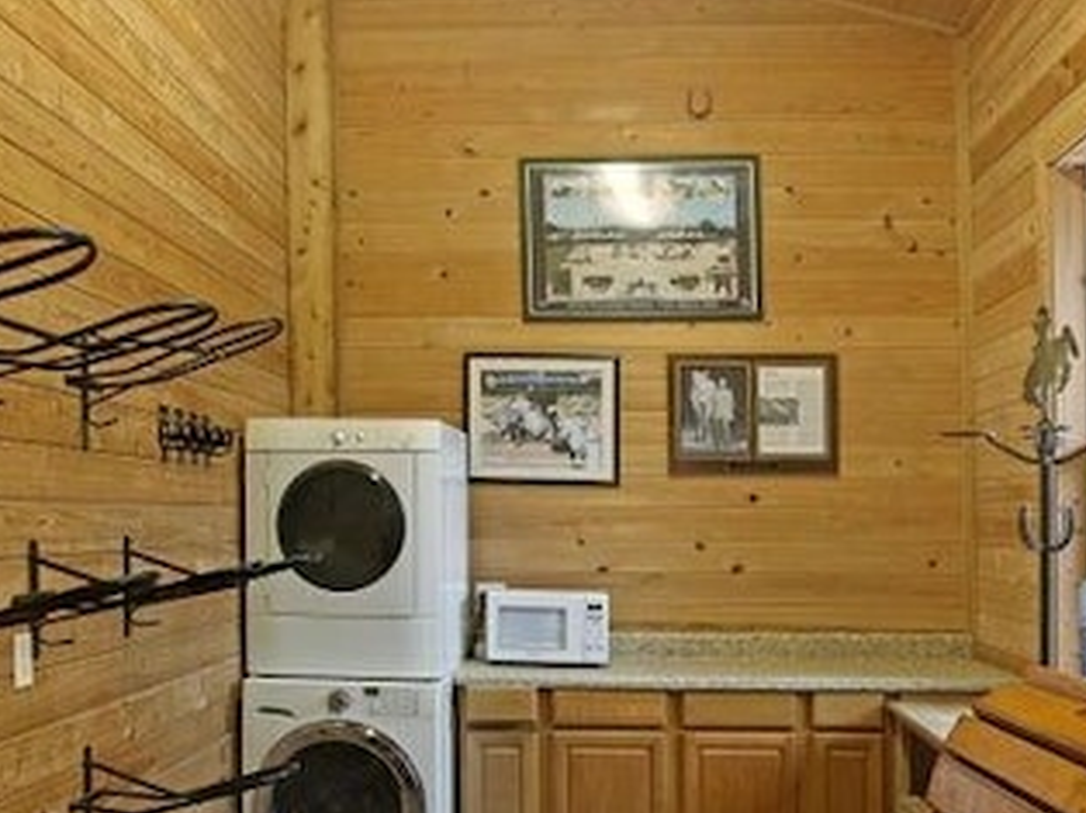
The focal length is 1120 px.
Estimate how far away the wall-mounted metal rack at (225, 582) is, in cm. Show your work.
Endpoints: (120, 569), (305, 569)
Physical size: about 32.6 cm
Apparent size = 305 - 120 = 185 px
Depth = focal length * physical size / apparent size = 1120 * 32.6 / 185 = 197.4 cm
